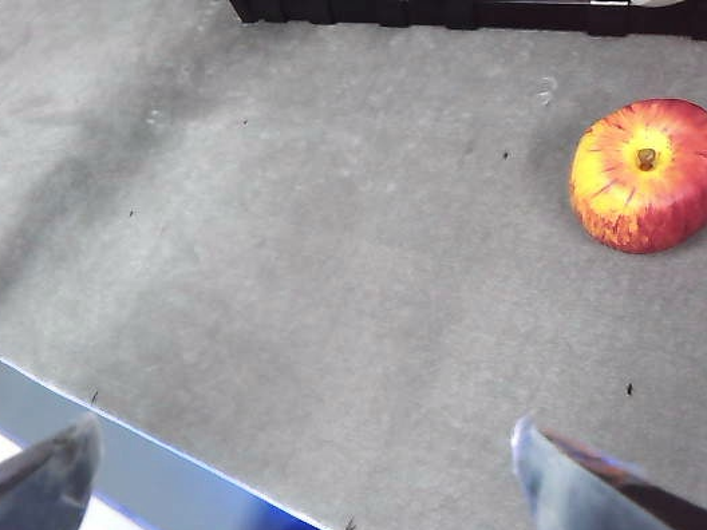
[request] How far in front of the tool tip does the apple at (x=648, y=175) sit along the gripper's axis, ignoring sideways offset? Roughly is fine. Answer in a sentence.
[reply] For the fingertips to be even with the apple at (x=648, y=175), the arm must advance 17 cm.
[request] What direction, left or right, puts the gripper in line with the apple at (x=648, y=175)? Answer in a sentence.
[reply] In this image, the apple at (x=648, y=175) sits on the gripper's right.
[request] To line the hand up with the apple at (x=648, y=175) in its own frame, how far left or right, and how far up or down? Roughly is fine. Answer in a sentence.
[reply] The alignment correction needed for the apple at (x=648, y=175) in the gripper frame is 16 cm right and 3 cm up.
